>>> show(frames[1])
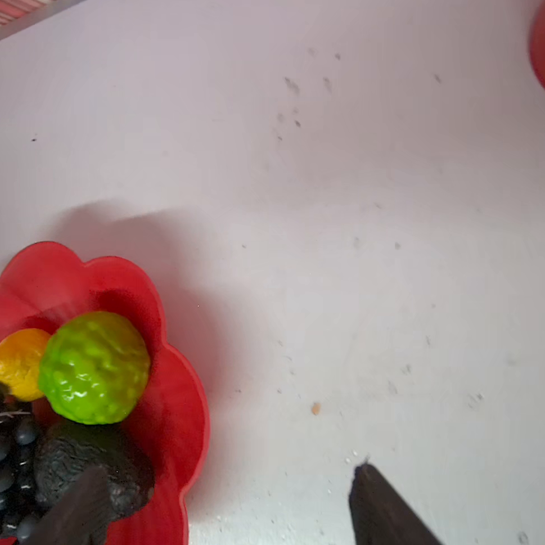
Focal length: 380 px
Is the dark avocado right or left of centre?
left
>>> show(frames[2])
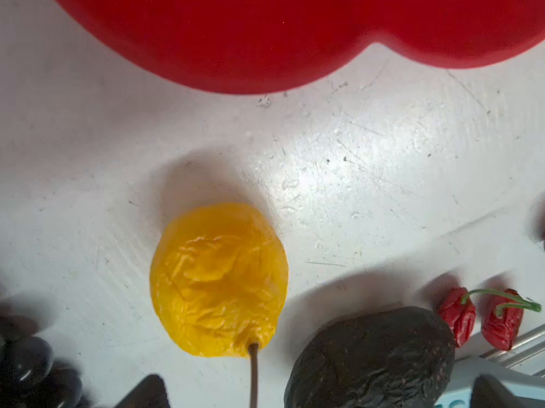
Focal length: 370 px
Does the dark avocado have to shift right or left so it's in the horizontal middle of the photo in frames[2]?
left
